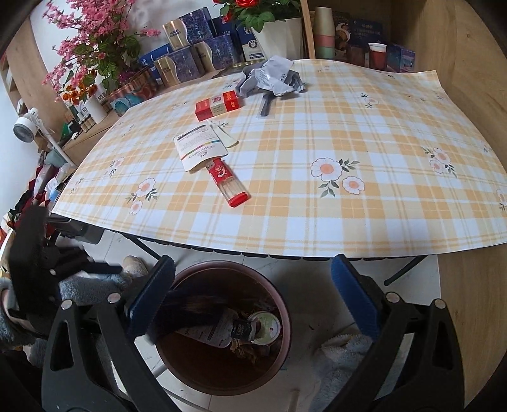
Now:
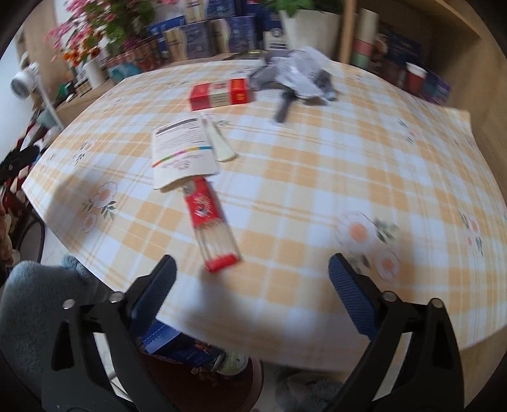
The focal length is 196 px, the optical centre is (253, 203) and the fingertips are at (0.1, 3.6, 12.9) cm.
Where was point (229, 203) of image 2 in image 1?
[237, 168]
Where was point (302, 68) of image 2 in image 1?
[274, 74]
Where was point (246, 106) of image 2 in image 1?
[239, 110]
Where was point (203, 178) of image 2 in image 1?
[219, 158]
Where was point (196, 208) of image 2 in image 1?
[217, 173]
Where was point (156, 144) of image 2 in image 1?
[179, 146]
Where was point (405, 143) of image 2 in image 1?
[365, 108]
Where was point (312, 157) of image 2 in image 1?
[290, 132]
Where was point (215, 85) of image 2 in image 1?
[212, 99]
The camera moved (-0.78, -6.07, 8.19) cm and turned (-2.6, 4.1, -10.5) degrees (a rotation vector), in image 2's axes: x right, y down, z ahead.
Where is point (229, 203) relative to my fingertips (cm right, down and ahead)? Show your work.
Match in image 1: (237, 168)
Lens distortion: small
Without the rotation = (237, 168) rotated by (2.6, -4.1, 10.5) degrees = (230, 155)
Shift in y = 155 - 203 = -48 px
Pixels from centre = 155 - 203 = -48 px
Depth = (focal length × move down - pixels from centre × move ahead) / shift = (196 × (-6.07) - (-48) × 8.19) / (-48) = (-1189.72 - (-393.12)) / (-48) = -796.6 / (-48) = 16.6 cm
Right of the camera = (x - centre x) × depth / focal length = (229 - 253) × 16.6 / 196 = -2.0 cm
Down from the camera = (y - centre y) × depth / focal length = (203 - 203) × 16.6 / 196 = 0.0 cm
From the fingertips = (right, down, depth) - fingertips = (-2.0, 0.0, 16.6) - (0.1, 3.6, 12.9) = (-2.1, -3.6, 3.7) cm
Between the fingers? no
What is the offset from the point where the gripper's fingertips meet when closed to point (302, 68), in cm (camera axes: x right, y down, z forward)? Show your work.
Match in image 1: (274, 74)
Lens distortion: significant, but it mostly cancels in the depth
Without the rotation = (274, 74) rotated by (2.6, -4.1, 10.5) degrees = (285, 67)
Shift in x = 285 - 302 = -17 px
Pixels from centre = 285 - 253 = 32 px
Depth = (focal length × move right - pixels from centre × move ahead) / shift = (196 × (-0.78) - 32 × 8.19) / (-17) = (-152.88 - 262.08) / (-17) = -414.96 / (-17) = 24.4 cm
Right of the camera ≈ 7.6 cm
Down from the camera ≈ -20.8 cm
From the fingertips = (right, down, depth) - fingertips = (7.6, -20.8, 24.4) - (0.1, 3.6, 12.9) = (7.5, -24.4, 11.5) cm
Between the fingers? no
